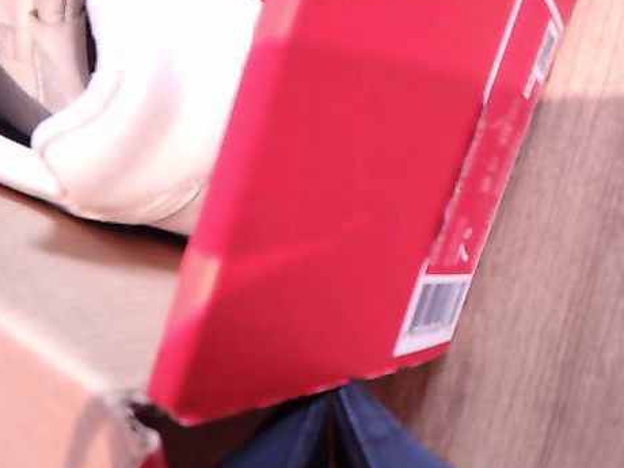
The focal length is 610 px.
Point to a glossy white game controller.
The camera can't see the glossy white game controller from here.
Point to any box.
x=124, y=82
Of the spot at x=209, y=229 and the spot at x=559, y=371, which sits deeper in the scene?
the spot at x=559, y=371
